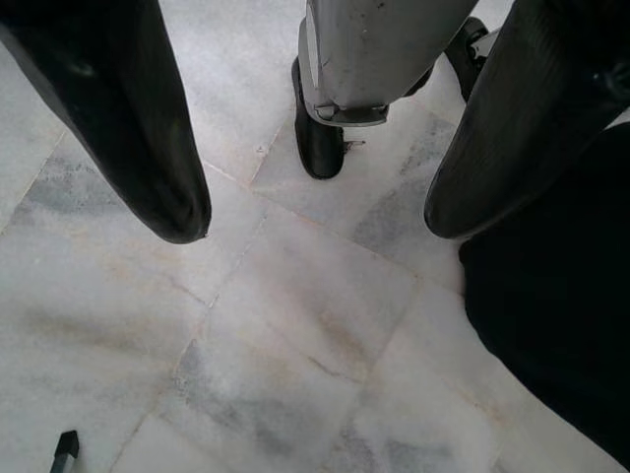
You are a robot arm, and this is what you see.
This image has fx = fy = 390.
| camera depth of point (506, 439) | 67 cm |
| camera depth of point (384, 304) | 64 cm |
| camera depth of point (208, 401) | 61 cm |
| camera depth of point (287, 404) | 63 cm |
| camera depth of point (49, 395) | 59 cm |
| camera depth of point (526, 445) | 67 cm |
